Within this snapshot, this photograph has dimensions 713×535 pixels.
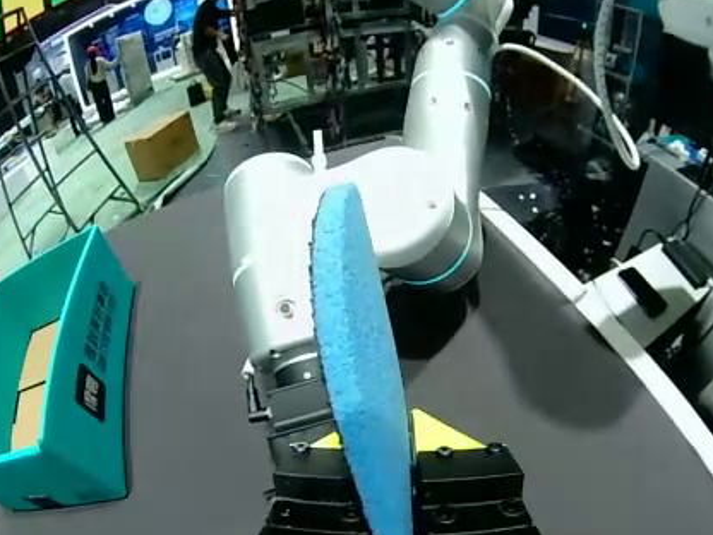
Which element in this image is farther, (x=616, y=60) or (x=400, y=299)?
(x=616, y=60)

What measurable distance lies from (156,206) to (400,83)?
75.06 inches

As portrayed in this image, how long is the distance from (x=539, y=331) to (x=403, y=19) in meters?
2.108

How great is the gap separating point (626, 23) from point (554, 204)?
3.752 ft

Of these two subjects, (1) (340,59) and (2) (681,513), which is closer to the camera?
(2) (681,513)

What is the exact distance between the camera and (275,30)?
1679mm

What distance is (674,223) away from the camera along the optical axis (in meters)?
0.749

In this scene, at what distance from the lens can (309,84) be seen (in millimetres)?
2034

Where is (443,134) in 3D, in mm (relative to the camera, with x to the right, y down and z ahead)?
(83, -134, 340)

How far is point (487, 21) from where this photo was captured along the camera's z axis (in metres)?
0.382

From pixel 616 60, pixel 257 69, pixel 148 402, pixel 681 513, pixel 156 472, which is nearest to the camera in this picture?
pixel 681 513

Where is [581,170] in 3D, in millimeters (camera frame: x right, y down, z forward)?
(1351, -615, 1853)

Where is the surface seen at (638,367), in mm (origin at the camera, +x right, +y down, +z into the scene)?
(344, 125, 336)

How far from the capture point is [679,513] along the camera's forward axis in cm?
19.0

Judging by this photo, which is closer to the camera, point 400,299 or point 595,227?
point 400,299

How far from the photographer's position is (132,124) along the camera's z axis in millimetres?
4190

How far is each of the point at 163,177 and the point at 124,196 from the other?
1.285 ft

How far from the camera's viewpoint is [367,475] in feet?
0.213

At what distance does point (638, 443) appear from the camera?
0.266 meters

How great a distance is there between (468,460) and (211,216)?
69.5 centimetres

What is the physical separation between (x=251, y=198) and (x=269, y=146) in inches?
109.61

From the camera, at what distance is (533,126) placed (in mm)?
2532

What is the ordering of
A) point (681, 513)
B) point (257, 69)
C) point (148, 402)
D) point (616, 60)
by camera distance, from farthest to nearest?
point (257, 69)
point (616, 60)
point (148, 402)
point (681, 513)
